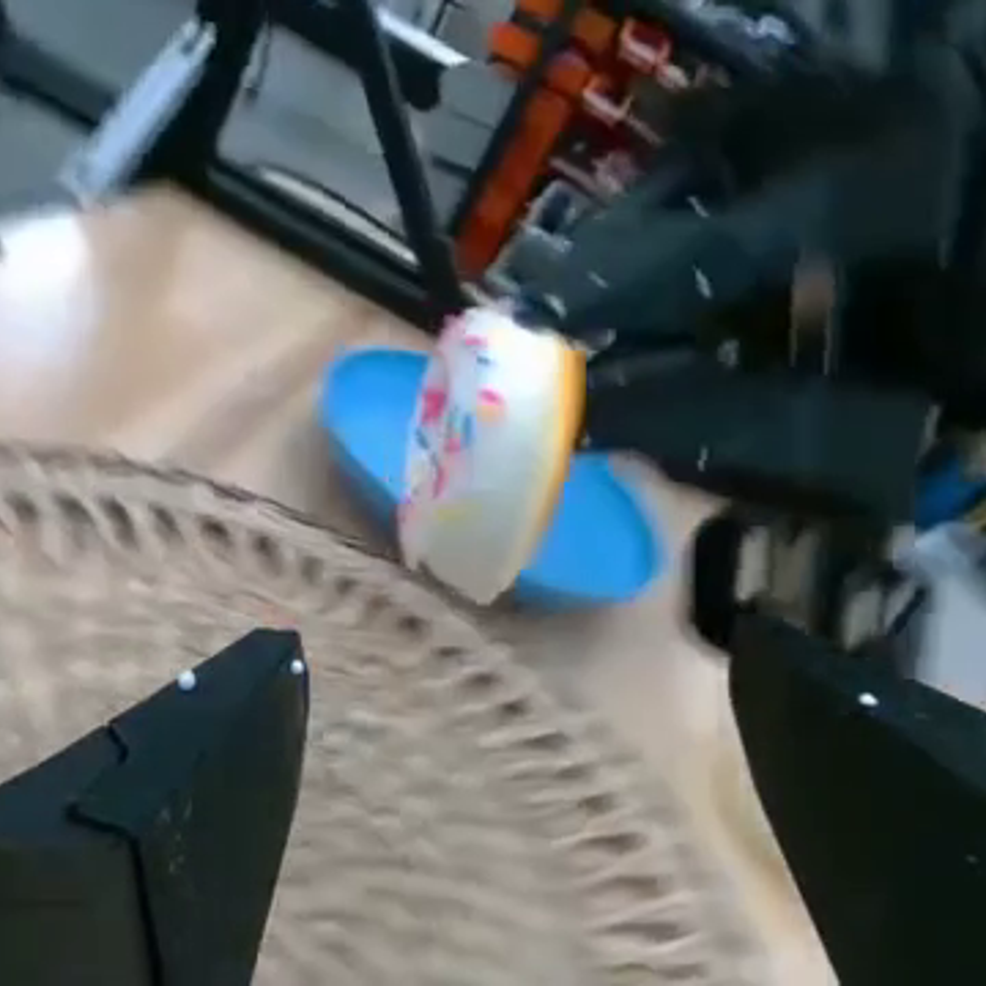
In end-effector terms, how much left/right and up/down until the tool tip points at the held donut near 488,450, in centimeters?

Left: 0.4 centimetres, up: 1.9 centimetres

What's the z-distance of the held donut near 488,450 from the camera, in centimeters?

About 12.7 centimetres

